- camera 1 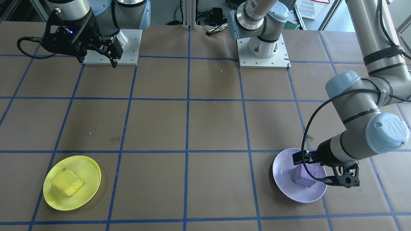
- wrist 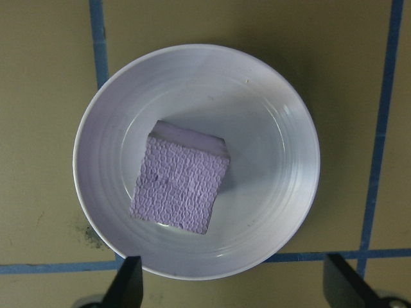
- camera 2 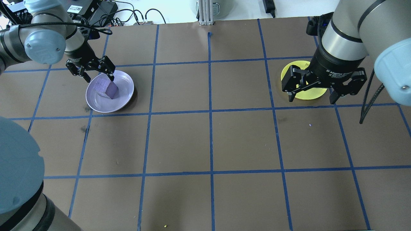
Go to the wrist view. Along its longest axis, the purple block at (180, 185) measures 8 centimeters.
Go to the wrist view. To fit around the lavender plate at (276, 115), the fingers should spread 20 centimeters.
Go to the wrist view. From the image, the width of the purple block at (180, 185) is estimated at 5 centimeters.
